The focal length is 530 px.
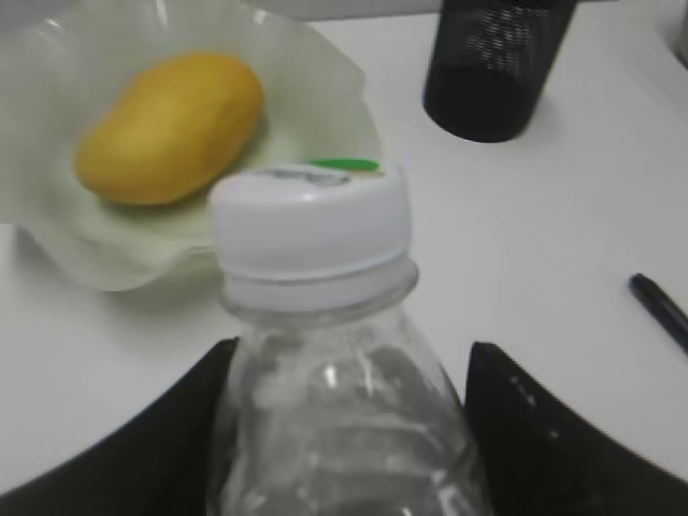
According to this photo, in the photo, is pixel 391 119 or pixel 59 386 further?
pixel 391 119

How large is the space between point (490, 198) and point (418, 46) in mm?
165

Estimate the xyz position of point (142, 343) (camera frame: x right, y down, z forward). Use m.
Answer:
(-0.092, 0.047, 0.243)

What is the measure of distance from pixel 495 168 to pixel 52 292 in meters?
0.26

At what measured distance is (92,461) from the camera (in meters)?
0.07

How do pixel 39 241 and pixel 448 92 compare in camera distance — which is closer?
pixel 39 241

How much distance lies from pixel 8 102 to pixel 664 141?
1.342ft

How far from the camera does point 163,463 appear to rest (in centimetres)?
7.3

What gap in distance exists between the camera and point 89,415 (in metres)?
0.22

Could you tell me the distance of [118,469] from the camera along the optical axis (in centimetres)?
7.1

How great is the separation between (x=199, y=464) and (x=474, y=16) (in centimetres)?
29.2

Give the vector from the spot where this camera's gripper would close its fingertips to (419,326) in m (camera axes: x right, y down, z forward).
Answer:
(0.035, 0.011, 0.141)

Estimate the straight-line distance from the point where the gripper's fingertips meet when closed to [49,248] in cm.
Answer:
15.0

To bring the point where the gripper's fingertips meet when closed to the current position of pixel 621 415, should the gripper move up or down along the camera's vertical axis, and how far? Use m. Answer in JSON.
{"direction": "down", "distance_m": 0.048}

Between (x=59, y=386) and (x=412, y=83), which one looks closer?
(x=59, y=386)

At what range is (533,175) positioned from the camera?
33.8 centimetres

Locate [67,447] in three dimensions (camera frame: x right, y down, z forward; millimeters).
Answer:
(-110, 83, 212)

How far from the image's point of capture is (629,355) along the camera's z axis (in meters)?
0.26

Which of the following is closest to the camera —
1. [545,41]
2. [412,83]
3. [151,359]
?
[151,359]

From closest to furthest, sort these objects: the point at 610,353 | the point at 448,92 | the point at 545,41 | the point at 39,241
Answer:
the point at 39,241
the point at 610,353
the point at 545,41
the point at 448,92

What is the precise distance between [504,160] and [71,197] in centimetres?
25.7

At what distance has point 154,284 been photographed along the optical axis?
0.26 m

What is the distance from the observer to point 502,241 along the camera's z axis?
30.1cm

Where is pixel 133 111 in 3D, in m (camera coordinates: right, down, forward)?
(-0.105, -0.064, 0.265)

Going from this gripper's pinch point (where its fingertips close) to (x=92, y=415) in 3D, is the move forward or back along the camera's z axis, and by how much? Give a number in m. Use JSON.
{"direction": "forward", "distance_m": 0.100}

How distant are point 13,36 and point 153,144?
11.0 centimetres

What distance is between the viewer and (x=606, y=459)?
0.07 meters
